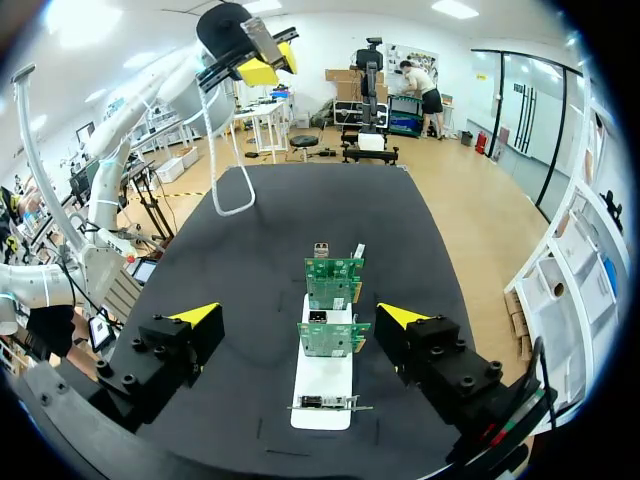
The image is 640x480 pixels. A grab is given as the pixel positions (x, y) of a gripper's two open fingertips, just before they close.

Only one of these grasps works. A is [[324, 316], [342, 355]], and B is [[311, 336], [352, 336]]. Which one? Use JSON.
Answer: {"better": "A", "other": "too_narrow"}

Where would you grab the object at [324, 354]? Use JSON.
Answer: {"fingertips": [[291, 335], [371, 335]]}

